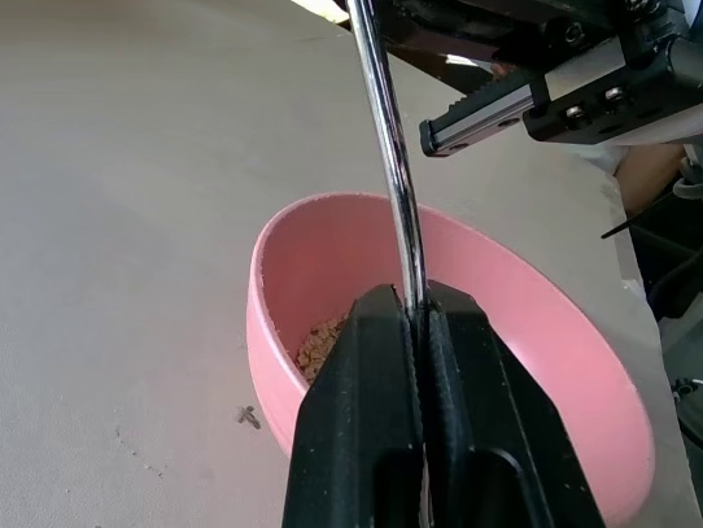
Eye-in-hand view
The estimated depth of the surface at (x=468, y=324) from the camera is 0.075 m.
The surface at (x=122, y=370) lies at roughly 0.165 m from the camera.
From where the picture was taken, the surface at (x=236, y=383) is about 0.180 m away.
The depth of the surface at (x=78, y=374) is 0.158 m.
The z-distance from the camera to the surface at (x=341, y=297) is 0.210 m.
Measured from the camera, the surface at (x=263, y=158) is 0.305 m away.
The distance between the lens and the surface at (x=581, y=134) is 0.127 m.
